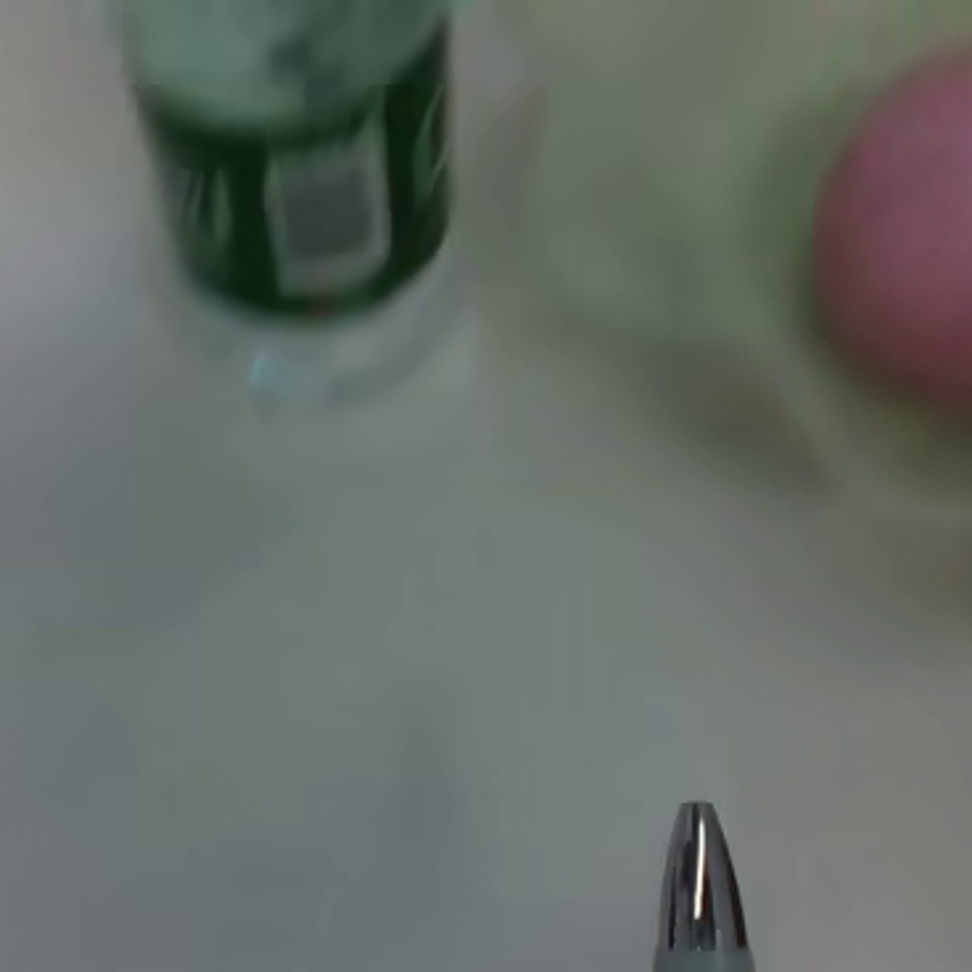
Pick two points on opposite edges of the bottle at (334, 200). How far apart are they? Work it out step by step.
True size ≈ 5.5 cm
Edges: (165, 200), (450, 200)
Apparent size = 450 − 165 = 285 px
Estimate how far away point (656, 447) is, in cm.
33.4
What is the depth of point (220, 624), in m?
0.33
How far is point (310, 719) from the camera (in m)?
0.31
